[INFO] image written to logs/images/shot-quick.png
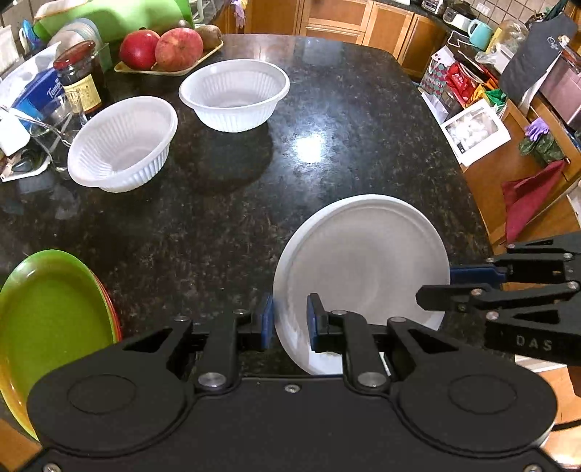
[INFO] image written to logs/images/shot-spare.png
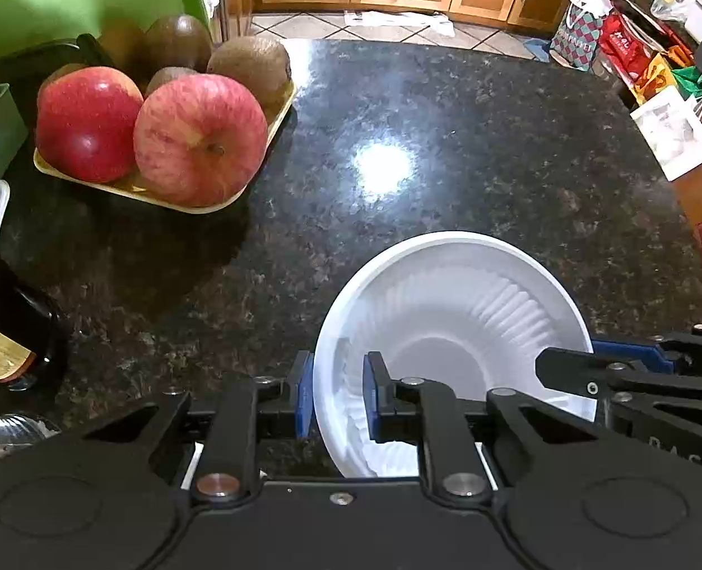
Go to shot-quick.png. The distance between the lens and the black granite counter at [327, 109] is 0.35m.
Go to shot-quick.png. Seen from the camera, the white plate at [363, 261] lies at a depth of 0.18m.
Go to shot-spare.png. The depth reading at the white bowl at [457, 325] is 0.20m.
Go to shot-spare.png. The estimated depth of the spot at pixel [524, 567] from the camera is 0.04m.
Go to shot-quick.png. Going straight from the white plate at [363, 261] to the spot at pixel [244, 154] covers 0.18m.
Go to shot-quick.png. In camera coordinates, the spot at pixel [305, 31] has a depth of 1.90m.
